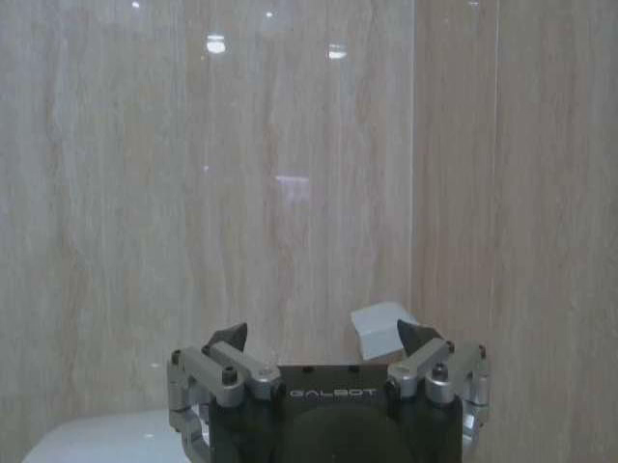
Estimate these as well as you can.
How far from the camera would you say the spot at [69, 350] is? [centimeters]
Close to 58.7 cm.
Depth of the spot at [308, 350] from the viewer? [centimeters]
64.2 cm from the camera.
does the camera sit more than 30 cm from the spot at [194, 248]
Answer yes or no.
Yes.
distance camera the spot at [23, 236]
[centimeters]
57.4 cm.
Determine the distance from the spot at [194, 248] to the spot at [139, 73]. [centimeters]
About 27.0 cm, straight-line.
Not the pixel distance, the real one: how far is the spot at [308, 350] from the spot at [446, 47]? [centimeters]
Best guess: 49.2 cm.
